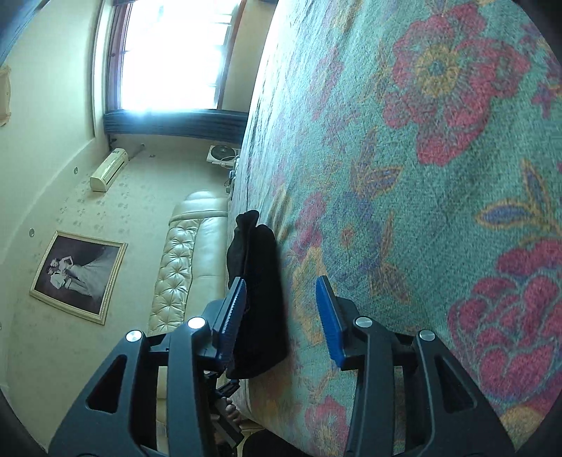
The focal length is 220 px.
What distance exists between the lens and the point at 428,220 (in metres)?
0.064

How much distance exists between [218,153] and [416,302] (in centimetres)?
304.5

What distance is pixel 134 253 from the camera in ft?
5.884

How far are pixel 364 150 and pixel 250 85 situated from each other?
3082mm

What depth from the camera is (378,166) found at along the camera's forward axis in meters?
0.093

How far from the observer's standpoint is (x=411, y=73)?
0.208ft

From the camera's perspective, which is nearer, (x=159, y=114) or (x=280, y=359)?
(x=280, y=359)

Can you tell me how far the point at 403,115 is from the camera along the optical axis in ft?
0.244

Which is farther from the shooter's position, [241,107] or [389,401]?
[241,107]

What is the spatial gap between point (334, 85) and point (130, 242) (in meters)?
2.363

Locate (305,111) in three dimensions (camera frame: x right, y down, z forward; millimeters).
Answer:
(25, -124, 208)

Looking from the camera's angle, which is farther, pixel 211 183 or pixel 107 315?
pixel 211 183

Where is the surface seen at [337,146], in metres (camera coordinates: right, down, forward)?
(0.037, -0.054, 0.134)

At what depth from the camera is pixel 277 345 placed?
0.199 m

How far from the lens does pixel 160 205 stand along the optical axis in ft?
7.443

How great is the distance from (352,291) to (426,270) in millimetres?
51

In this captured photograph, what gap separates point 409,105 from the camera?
7.0 centimetres

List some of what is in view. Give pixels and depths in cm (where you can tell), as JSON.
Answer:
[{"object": "tufted cream headboard", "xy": [183, 267], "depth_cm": 157.0}, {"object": "pants", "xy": [258, 281]}]
